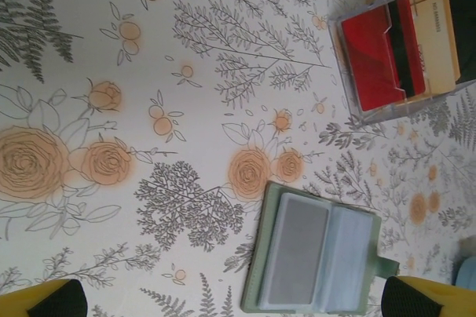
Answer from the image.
Prompt: The tan credit card seen at (x=431, y=30), left or right of the fingertips, and how much?
1) left 18.3 centimetres
2) right 18.3 centimetres
Response: 2

Prompt: Depth estimate for the tan credit card seen at (x=431, y=30), please.
1) 27.6 centimetres
2) 51.9 centimetres
3) 14.7 centimetres
Response: 1

